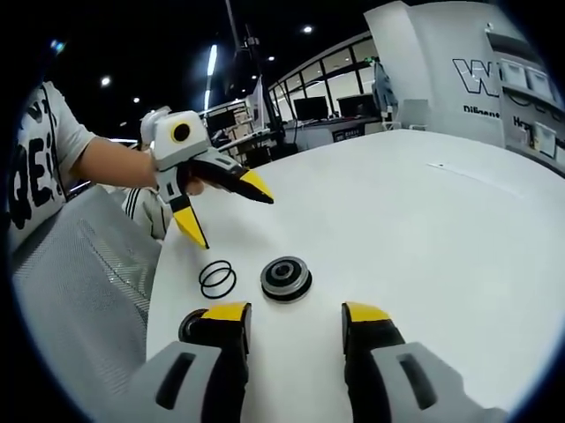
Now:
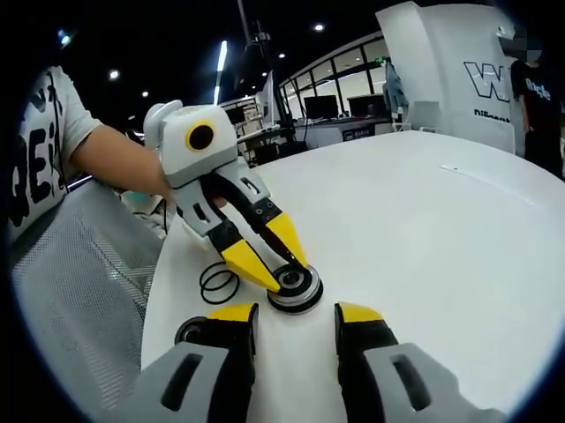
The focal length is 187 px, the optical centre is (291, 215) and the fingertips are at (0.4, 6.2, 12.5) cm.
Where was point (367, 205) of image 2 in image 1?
[357, 204]
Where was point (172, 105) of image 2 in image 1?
[162, 110]
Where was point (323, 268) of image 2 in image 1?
[313, 262]
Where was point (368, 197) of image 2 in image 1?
[357, 197]
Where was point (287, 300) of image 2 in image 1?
[279, 290]
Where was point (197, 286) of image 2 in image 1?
[197, 284]
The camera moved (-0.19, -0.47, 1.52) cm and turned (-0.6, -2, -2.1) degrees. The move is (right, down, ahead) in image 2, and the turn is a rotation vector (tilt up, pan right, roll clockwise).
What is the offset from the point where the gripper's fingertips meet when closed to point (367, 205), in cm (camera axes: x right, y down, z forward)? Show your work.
In image 1: (357, 204)
Lens distortion: small
Corrected for the turn = (357, 204) rotated by (0.6, 2, 2.1) degrees = (365, 204)
Shift in x = 365 - 367 = -2 px, too small to triangulate
Estimated depth ~ 24.2 cm
Right of the camera ~ 10.5 cm
Down from the camera ~ -1.4 cm
From the fingertips = (right, down, depth) - fingertips = (10.5, -1.4, 24.2) - (0.4, 6.2, 12.5) = (10.1, -7.6, 11.7) cm
Between the fingers? no
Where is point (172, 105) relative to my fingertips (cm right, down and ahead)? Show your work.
In image 1: (162, 110)
Lens distortion: too large to triangulate
Estimated depth ~ 13.3 cm
Right of the camera ~ -11.8 cm
Down from the camera ~ -11.0 cm
From the fingertips = (right, down, depth) - fingertips = (-11.8, -11.0, 13.3) - (0.4, 6.2, 12.5) = (-12.2, -17.2, 0.8) cm
Between the fingers? no
